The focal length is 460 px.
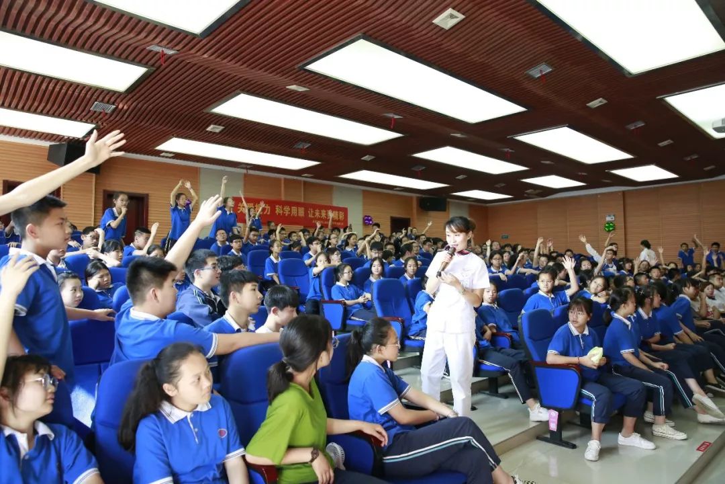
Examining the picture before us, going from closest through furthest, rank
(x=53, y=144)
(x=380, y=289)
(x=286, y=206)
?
1. (x=380, y=289)
2. (x=53, y=144)
3. (x=286, y=206)

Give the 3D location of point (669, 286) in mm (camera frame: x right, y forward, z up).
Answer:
(3734, 5551, -543)

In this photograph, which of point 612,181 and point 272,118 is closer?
point 272,118

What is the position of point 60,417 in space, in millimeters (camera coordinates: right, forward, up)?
(-1020, 1539, -590)

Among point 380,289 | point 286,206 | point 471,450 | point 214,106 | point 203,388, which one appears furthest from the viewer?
point 286,206

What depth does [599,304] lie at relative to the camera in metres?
4.92

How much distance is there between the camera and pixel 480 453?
2.14 m

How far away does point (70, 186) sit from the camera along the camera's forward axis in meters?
9.52

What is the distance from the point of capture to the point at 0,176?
856cm

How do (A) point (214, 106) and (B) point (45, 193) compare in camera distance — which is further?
(A) point (214, 106)

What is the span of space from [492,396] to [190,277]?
299 centimetres

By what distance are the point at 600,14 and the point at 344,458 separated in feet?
15.2

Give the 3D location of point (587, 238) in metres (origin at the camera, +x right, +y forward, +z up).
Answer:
(8.03, 16.28, 0.11)

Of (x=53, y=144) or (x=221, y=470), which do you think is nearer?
(x=221, y=470)

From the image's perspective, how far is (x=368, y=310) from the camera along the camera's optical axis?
5.56 m

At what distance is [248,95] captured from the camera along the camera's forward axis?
6.49 m

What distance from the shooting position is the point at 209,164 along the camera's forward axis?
11.3 m

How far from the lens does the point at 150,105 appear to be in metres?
6.96

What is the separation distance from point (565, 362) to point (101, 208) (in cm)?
979

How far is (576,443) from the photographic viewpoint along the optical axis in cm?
354

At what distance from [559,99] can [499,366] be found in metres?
4.50

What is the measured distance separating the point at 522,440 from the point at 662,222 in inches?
557

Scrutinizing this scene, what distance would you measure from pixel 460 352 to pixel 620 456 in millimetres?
1536
